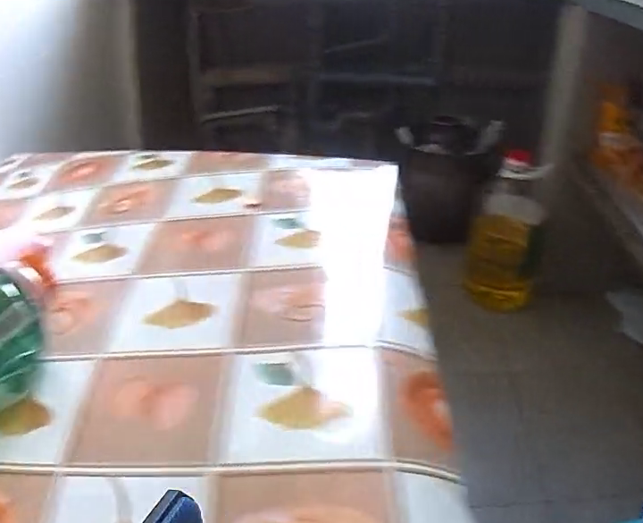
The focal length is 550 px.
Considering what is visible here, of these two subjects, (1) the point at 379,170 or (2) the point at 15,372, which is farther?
(1) the point at 379,170

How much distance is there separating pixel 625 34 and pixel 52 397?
0.991 m

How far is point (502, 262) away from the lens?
1.066 m

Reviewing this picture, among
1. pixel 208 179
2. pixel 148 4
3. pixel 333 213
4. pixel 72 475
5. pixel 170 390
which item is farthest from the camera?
pixel 148 4

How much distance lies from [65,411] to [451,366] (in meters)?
0.773

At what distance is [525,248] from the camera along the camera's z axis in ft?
3.395

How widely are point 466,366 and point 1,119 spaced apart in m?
0.915

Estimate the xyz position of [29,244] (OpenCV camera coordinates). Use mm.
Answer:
(-255, -24, 435)

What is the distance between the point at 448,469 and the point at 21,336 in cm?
28.4

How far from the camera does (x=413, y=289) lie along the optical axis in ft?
1.352

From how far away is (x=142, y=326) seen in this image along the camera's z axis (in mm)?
377

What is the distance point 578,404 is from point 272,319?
0.713 metres

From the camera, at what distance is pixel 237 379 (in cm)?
32.8

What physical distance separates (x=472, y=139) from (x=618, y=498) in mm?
860

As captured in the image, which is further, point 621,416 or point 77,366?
point 621,416

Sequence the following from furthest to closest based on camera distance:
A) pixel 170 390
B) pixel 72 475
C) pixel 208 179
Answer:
pixel 208 179 > pixel 170 390 > pixel 72 475

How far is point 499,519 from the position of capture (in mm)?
690

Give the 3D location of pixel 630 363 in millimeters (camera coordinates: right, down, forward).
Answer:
(599, 187, 947)

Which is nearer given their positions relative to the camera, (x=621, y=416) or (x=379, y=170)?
(x=379, y=170)

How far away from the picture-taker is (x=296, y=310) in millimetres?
385

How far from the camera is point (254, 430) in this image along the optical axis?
293 mm

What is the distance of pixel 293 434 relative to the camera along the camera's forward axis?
290 mm

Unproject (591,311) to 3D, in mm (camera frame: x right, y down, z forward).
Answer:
(574, 96, 1084)
